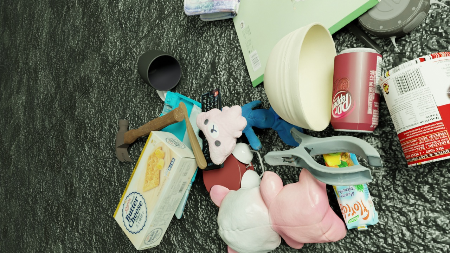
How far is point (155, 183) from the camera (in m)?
0.605
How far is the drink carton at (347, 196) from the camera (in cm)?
47.2
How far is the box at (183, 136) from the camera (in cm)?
69.7
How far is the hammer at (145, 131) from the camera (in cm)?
74.5
